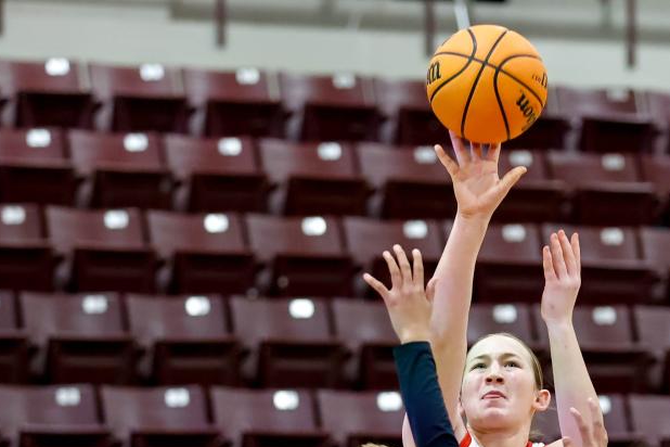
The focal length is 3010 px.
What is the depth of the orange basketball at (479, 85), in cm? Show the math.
Endpoints: (426, 85), (547, 85)
Physical span: about 24.6 cm
Apparent span = 547 - 426 = 121 px
Depth = focal length * physical span / apparent span = 3010 * 24.6 / 121 = 612.0 cm
